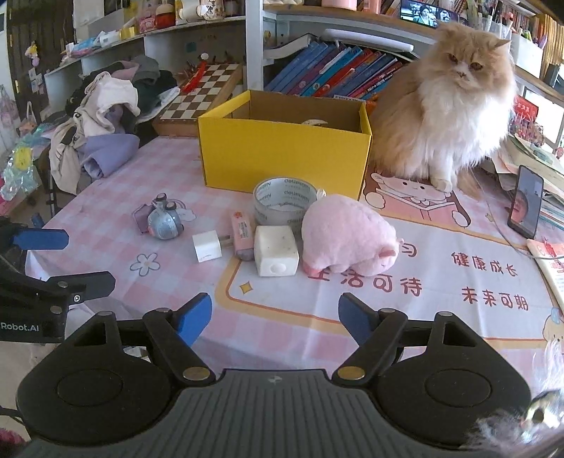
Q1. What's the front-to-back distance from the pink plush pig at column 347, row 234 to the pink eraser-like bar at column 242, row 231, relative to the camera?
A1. ~6.4 centimeters

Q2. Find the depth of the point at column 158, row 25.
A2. ~58.0 centimeters

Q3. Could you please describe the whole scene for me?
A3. A black gripper reaches over a table with a pink checked covering, where a yellow box and several small objects are set out. A fluffy cat sits at the back right beside a row of books. Clothes are piled on the left, and shelves in the background hold assorted items.

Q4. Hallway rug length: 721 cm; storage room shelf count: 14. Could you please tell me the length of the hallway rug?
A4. 721 cm

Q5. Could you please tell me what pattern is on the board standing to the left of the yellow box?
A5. A checkerboard pattern

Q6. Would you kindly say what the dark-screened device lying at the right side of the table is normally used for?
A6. It looks like a smartphone, which is normally used for calls, messages and apps.

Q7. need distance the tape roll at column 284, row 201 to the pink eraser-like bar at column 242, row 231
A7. ~9.4 centimeters

